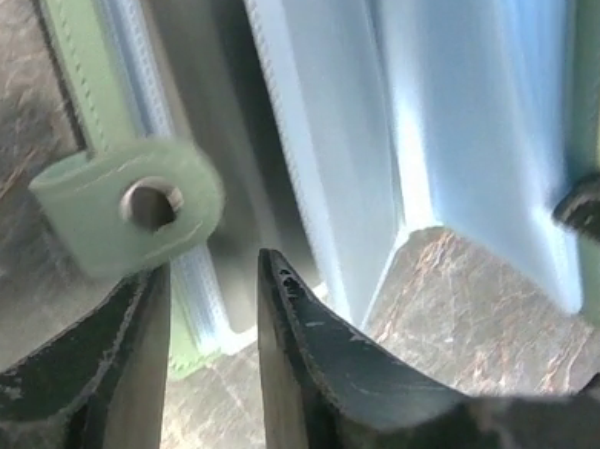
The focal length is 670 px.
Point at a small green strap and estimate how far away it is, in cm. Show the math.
Position in the image: (85, 183)
Edges: (57, 233), (215, 170)
Apparent span = √((215 − 57)² + (233 − 170)²) = 170 px
Real span ≈ 3.2 cm
Distance from the camera = focal length × real span / apparent span = 670 × 3.2 / 170 = 12.6 cm
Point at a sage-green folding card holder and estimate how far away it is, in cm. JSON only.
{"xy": [201, 36], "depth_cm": 14.0}
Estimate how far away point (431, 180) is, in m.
0.167
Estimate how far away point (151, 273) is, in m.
0.127
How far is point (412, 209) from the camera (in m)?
0.175
